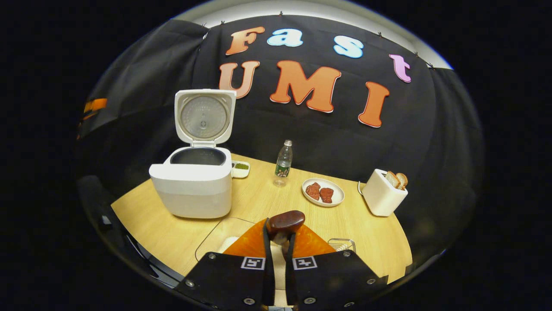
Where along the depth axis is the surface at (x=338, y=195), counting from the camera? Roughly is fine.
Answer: 0.57 meters
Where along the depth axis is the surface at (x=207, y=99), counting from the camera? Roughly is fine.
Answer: 0.39 meters
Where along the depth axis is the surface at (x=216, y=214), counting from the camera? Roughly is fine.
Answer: 0.33 meters
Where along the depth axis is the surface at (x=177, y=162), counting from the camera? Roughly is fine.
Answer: 0.39 meters
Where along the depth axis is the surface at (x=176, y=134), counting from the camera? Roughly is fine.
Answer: 0.82 meters
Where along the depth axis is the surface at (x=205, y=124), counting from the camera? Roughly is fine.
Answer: 0.46 meters
